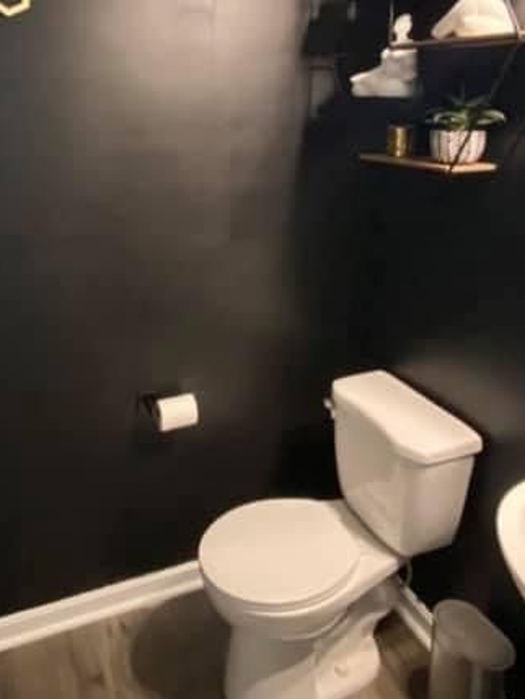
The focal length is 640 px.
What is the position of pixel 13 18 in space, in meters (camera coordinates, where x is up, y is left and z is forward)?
(0.82, 0.62, 1.42)

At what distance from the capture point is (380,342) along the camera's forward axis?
210 cm

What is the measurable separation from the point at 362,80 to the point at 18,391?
1271 millimetres

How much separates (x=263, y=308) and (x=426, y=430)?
59 cm

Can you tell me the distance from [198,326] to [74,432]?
18.1 inches

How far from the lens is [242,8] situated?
1660mm

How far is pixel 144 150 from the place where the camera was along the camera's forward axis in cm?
170

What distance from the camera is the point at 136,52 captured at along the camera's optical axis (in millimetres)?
1583

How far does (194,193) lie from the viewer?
1816 mm

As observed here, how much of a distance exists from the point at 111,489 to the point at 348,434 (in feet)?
2.37

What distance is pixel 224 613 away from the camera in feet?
5.59

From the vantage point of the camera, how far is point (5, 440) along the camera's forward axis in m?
1.84

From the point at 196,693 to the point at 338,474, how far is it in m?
0.68

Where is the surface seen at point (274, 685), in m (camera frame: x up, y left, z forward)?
(-0.78, -0.02, 1.86)

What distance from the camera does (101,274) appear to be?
179 centimetres

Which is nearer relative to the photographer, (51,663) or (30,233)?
(30,233)

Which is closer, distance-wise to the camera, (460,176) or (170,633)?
(460,176)

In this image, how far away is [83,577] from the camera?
2.13m

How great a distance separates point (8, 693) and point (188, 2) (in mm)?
1914

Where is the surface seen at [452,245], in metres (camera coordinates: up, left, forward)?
(0.29, -0.50, 1.72)

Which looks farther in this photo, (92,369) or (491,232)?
(92,369)
